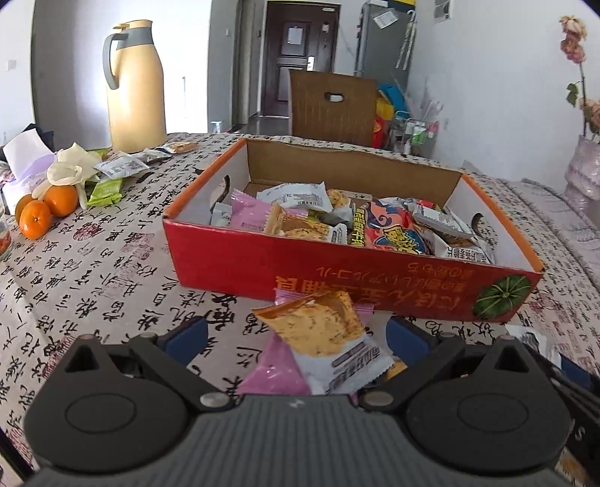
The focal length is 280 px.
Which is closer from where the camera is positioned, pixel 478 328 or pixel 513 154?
pixel 478 328

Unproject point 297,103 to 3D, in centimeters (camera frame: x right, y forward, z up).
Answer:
(0.2, 103.5, 59.5)

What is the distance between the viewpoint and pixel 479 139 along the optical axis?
122.2 centimetres

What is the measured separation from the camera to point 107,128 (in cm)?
249.3

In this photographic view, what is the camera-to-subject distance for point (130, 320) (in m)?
0.197

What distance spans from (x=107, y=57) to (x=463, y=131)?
1.785 meters

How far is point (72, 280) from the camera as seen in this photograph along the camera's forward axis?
21.9 centimetres

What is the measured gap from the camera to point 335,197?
0.324m

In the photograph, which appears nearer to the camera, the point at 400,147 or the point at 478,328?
the point at 478,328

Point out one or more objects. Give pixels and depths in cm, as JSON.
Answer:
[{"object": "orange-and-white biscuit packet", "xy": [323, 337], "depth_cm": 15.4}, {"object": "calligraphy-printed cloth", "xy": [113, 269], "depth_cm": 24.0}, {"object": "pink wrapper", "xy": [274, 367], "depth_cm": 16.1}]

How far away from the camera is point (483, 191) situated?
30.2cm

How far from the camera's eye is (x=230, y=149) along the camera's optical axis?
321 millimetres

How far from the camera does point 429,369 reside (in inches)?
2.77

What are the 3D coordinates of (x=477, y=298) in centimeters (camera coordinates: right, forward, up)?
(15.4, 20.1, -4.2)

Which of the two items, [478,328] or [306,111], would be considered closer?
[478,328]

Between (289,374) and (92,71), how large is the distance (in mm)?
3665

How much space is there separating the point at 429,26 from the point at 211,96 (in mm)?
2246

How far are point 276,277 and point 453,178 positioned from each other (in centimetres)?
31.9
